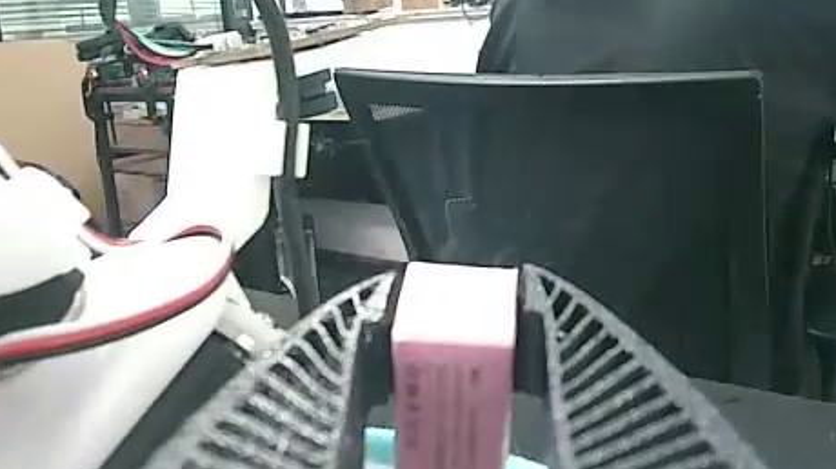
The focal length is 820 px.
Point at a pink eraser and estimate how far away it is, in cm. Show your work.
Position in the image: (453, 435)
Edges: (397, 429), (508, 432)
Apparent span = √((508 - 397)² + (432 - 429)²) = 111 px
Real span ≈ 1.7 cm
Depth = focal length · real span / apparent span = 820 · 1.7 / 111 = 12.6 cm
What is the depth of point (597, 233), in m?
0.785
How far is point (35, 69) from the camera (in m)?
2.323
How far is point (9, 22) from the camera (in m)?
3.104
